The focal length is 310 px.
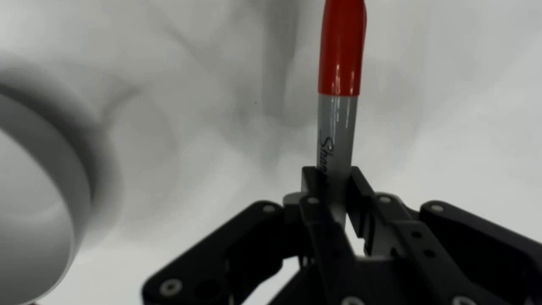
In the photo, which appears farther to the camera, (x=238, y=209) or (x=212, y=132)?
(x=238, y=209)

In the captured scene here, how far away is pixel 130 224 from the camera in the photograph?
0.283m

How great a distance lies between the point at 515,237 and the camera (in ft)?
0.338

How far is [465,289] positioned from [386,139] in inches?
7.32

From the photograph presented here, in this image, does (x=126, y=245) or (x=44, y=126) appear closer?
(x=44, y=126)

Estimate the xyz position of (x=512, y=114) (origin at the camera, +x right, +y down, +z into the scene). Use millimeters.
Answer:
(184, -31, 239)

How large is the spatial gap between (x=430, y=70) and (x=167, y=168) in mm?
215

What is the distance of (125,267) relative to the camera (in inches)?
12.10

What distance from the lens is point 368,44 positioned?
0.216 m

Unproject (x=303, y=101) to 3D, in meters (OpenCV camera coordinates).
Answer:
(0.023, -0.040, 0.233)

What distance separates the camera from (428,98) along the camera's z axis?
233 mm

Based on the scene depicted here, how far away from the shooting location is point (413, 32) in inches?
8.36

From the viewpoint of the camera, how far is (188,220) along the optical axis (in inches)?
11.08

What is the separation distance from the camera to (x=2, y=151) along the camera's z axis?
24.7 centimetres

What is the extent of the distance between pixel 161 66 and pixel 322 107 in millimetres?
133

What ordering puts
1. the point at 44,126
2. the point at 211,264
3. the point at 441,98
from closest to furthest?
the point at 211,264 → the point at 44,126 → the point at 441,98

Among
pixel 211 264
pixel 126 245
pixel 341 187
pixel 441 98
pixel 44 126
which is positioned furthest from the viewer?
pixel 126 245

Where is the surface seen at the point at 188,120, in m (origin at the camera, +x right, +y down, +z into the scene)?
(-0.065, -0.026, 0.239)

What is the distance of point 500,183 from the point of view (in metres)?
0.266

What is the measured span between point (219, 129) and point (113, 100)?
0.080 metres

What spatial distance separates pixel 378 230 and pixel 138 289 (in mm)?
292

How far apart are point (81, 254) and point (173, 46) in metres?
0.222
